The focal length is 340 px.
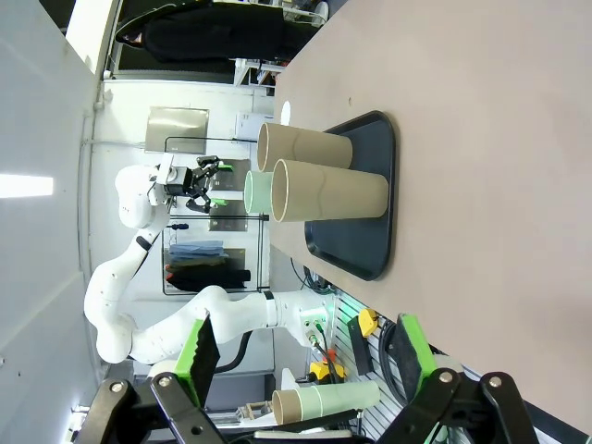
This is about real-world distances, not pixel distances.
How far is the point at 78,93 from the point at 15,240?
2034 mm

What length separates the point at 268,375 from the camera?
16.293ft

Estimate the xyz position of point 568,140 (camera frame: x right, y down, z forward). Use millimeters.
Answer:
(226, -75, 209)

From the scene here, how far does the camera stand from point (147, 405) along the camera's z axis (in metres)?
0.095

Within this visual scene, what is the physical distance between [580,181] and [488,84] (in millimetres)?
146

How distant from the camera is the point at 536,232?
0.248m

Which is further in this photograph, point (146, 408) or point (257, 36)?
point (257, 36)

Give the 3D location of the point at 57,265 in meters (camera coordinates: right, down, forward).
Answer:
(-2.564, 0.369, 2.950)

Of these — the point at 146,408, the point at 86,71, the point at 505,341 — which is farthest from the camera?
the point at 86,71

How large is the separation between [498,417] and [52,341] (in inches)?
147.81

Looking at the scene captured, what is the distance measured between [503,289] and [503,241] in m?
0.047

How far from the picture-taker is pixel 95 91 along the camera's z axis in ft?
12.290

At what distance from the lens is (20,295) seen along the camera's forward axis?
2.119m

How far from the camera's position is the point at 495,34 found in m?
0.267

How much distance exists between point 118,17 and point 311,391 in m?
5.040

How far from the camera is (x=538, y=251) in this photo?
0.244 metres

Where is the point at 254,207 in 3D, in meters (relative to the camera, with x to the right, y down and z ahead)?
(-0.084, -0.045, 0.654)

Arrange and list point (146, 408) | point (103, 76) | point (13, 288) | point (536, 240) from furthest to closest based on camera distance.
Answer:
point (103, 76), point (13, 288), point (536, 240), point (146, 408)

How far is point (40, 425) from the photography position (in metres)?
1.975

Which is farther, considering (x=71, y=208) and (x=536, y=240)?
(x=71, y=208)

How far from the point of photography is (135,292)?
4.049m

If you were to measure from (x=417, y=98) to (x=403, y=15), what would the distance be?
0.479ft

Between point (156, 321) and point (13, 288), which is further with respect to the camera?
point (156, 321)
